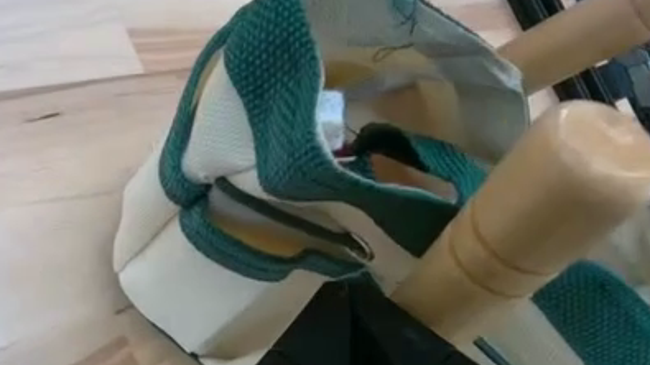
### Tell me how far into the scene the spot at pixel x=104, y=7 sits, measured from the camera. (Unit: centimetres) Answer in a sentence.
The estimated depth of the spot at pixel x=104, y=7 from the camera is 25 centimetres.

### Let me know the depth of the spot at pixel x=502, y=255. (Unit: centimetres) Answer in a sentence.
From where the picture was taken, the spot at pixel x=502, y=255 is about 8 centimetres away.

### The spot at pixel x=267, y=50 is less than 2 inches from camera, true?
No

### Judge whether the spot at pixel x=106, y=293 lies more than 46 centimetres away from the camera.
No

